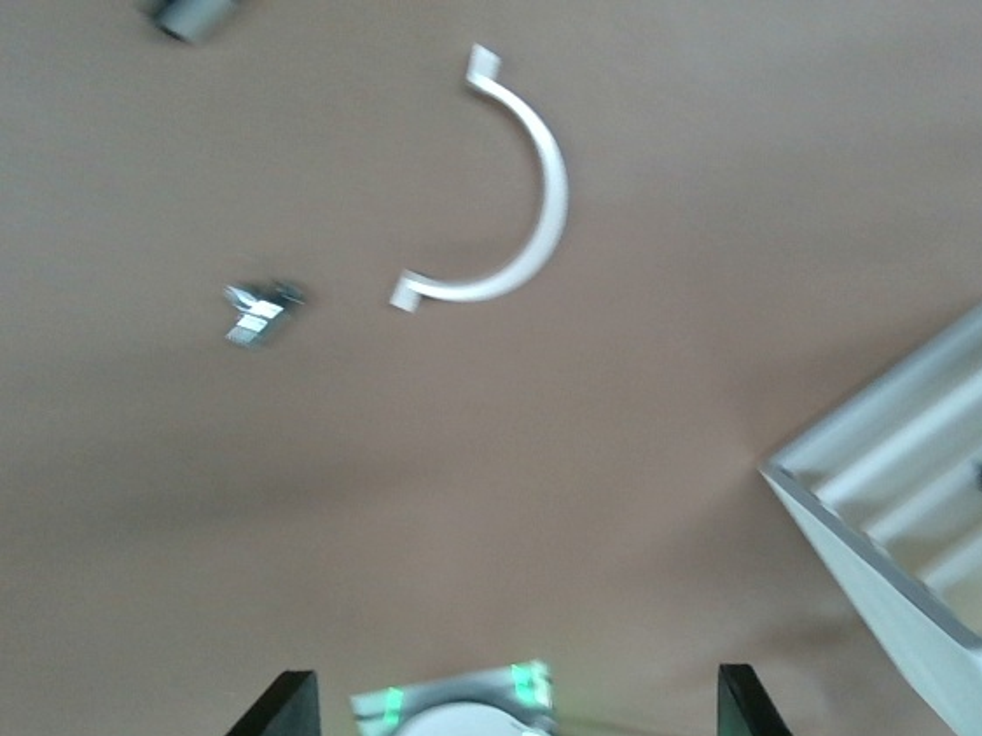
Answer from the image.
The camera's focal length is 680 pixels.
Is the target, the white curved strip located at (x=413, y=287), left or right of where the fingers are?
1: left
2: right
1
How far into the scene is the white curved strip located at (x=413, y=287), counting from the camera?
1: 36cm
2: 53cm
3: 24cm
2
Wrist camera view: which way, up or down, to aim the gripper at the white curved strip located at (x=413, y=287)?
1: up
2: down
1
